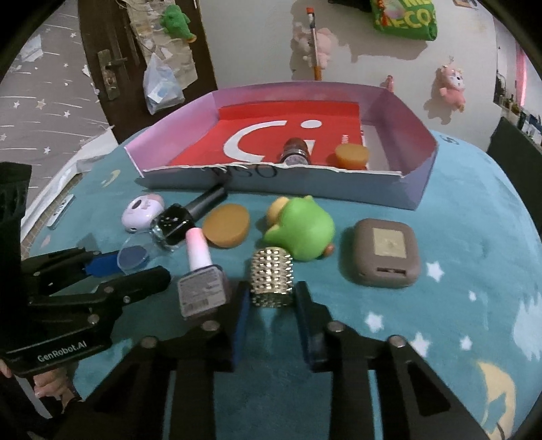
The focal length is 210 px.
point-to-point distance pixel x=233, y=86–the studded gold cylinder @ x=272, y=276:
138.6cm
straight-line distance pixel x=431, y=278 to pixel x=440, y=207:
8.6cm
pixel x=210, y=246 distance from pixel x=278, y=211:
6.3cm
closest to lens, pixel x=440, y=207 or the studded gold cylinder @ x=272, y=276:
the studded gold cylinder @ x=272, y=276
pixel x=210, y=246 distance to camera:
16.0cm
estimated 3D distance, pixel x=152, y=77 to pixel x=371, y=305:
105.5cm
pixel x=371, y=305 observed depth:
11.3cm
